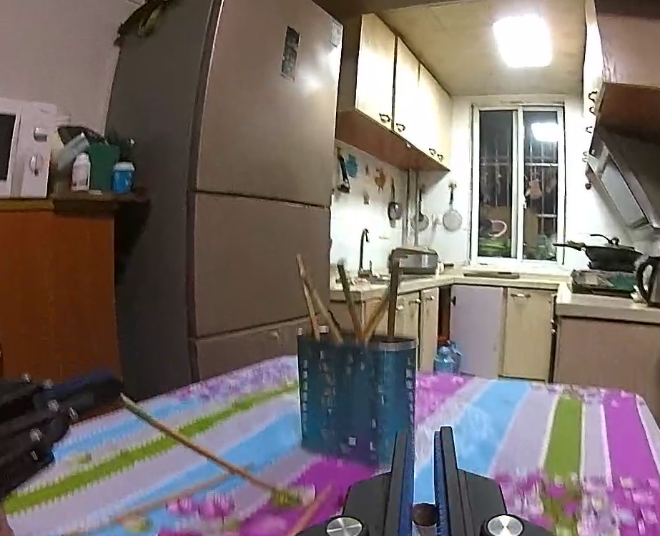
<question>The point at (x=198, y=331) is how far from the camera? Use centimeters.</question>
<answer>Around 104.1 cm.</answer>
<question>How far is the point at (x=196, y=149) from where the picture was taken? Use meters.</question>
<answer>The point at (x=196, y=149) sits about 1.023 m away.</answer>
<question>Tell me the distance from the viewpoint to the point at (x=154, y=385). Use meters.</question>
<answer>I'd estimate 1.158 m.</answer>
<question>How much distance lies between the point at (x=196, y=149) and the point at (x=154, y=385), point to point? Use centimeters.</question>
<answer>Looks like 64.6 cm.</answer>
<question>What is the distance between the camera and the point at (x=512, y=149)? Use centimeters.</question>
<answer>Maybe 339.7 cm.</answer>
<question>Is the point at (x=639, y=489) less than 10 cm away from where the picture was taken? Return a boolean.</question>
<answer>False</answer>
